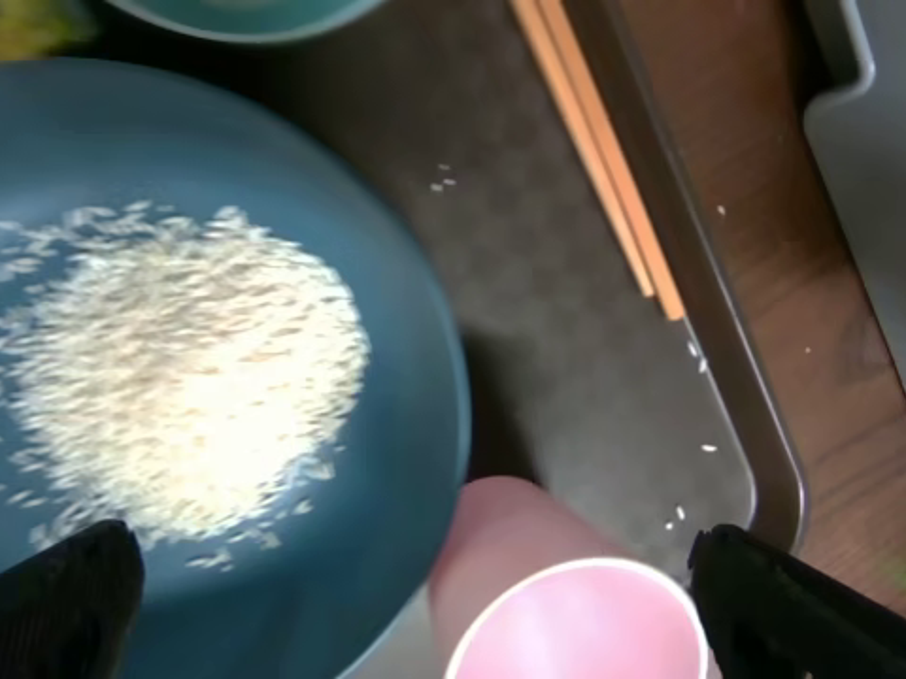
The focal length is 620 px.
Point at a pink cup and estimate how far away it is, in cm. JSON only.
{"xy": [552, 610], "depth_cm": 21.5}
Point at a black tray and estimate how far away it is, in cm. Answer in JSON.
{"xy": [414, 91], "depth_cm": 21.2}
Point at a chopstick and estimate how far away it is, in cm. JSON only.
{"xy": [610, 170], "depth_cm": 22.7}
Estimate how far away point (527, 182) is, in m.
0.22
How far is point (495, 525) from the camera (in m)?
0.20
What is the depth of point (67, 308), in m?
0.20
